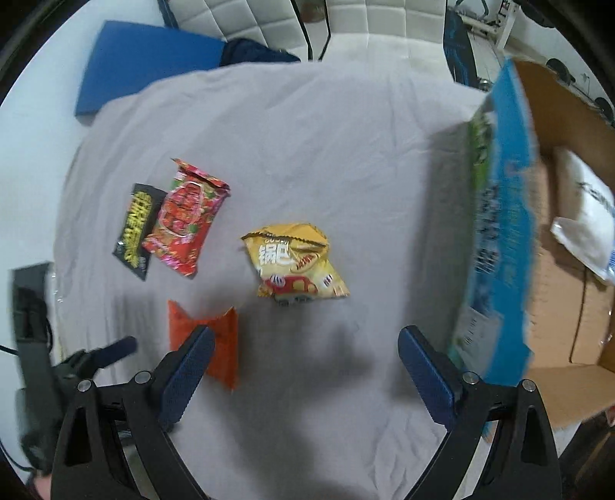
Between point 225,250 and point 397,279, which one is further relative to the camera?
point 225,250

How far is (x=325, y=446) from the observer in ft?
0.639

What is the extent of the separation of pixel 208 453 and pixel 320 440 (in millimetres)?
171

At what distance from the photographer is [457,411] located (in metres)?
0.054

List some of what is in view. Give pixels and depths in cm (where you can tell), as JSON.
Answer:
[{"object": "yellow packet", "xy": [296, 262], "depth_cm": 18.6}, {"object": "black-and-yellow packet", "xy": [134, 227], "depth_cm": 25.4}, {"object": "red packet", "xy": [186, 219], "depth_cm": 21.7}, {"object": "white pouch", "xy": [584, 219]}, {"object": "blue-and-green cardboard box", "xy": [499, 239]}]

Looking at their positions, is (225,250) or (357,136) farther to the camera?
(225,250)

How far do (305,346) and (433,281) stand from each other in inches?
5.04

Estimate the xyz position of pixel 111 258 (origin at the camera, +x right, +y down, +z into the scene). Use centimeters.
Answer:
(-29.4, -0.5, 27.0)

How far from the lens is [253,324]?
217mm

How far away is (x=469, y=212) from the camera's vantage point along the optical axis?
175mm

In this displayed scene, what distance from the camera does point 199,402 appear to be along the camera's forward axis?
0.228 metres

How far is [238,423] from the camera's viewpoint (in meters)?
0.217

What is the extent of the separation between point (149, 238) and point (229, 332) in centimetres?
15.1

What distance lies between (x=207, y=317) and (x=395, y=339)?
18.5 cm

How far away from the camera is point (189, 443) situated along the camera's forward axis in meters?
0.233

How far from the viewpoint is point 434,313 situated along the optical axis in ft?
0.593

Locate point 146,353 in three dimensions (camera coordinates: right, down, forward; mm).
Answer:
(-215, 125, 250)

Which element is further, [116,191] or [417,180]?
[116,191]
